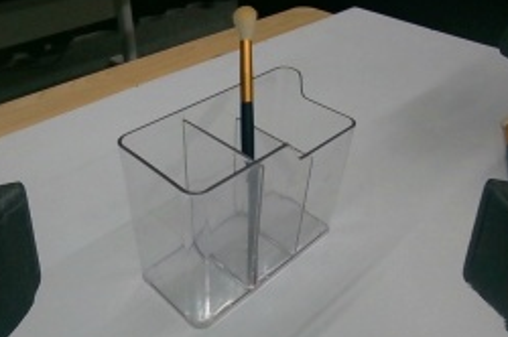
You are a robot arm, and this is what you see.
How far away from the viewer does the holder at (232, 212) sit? 21.1 cm
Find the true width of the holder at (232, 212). 13.4 cm
